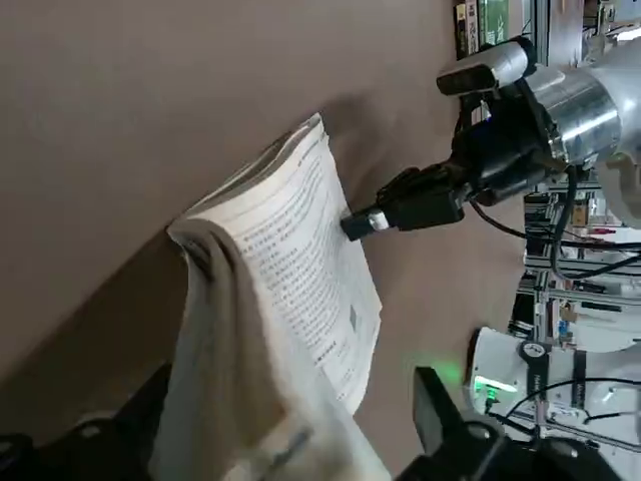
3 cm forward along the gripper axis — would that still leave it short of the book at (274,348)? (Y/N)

N

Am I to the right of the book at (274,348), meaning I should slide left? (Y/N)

Y

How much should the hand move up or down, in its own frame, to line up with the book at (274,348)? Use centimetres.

up: 0.5

